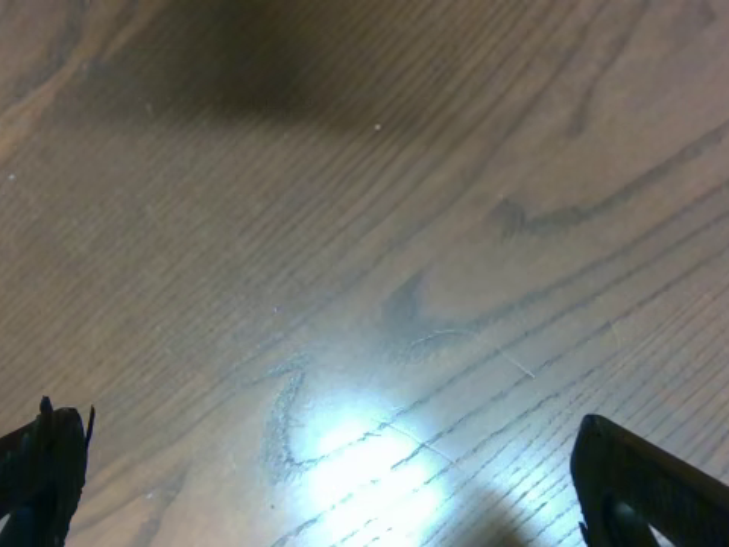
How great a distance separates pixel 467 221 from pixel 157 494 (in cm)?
21.7

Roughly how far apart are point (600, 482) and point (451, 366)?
165mm

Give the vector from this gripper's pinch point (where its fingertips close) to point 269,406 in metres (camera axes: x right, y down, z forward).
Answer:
(-0.042, 0.035, 0.158)

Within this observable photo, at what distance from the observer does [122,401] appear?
251 millimetres

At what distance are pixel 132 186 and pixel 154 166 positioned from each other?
0.01 metres

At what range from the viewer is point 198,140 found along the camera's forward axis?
0.24 metres

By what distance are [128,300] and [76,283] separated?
0.03 m

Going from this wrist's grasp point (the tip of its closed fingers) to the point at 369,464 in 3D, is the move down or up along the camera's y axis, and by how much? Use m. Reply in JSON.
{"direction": "down", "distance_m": 0.065}

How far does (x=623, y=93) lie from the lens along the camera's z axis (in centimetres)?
24.2

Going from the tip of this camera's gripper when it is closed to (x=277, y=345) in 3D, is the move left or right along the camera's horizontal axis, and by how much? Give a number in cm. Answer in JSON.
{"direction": "left", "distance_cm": 3.8}

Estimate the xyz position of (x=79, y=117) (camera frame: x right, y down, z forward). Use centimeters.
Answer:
(-14.2, -7.8, 23.5)

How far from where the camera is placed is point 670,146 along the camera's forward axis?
245 mm

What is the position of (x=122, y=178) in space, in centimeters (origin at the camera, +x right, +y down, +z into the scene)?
(-12.2, -4.8, 23.8)

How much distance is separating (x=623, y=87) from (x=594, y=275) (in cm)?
9.0

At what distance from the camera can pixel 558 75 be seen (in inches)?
9.45

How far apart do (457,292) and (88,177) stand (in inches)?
7.66

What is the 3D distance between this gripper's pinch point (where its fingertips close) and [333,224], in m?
0.16

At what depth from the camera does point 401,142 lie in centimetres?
24.1

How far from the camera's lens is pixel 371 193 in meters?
0.24

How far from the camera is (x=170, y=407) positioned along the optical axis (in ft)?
0.83

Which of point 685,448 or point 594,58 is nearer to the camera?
point 594,58

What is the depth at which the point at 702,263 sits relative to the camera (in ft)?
0.83

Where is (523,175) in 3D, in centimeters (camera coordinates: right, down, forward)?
(7.6, -4.8, 24.5)

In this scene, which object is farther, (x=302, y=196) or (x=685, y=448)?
(x=685, y=448)
